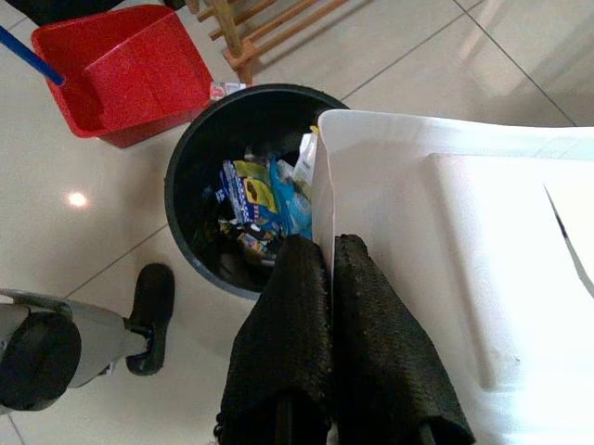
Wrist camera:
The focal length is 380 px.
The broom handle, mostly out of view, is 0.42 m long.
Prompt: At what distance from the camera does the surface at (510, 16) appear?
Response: It's roughly 715 mm from the lens.

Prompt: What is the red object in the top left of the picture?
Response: An open plastic scoop or dustpan

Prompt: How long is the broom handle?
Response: The broom handle is 0.42 m long.

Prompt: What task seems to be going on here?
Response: Emptying a container into a bin

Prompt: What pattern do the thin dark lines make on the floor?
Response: Straight tile joints

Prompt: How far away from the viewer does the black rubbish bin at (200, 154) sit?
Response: The camera is 478 mm from the black rubbish bin at (200, 154).

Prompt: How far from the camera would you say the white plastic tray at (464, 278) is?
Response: The white plastic tray at (464, 278) sits about 101 mm away.

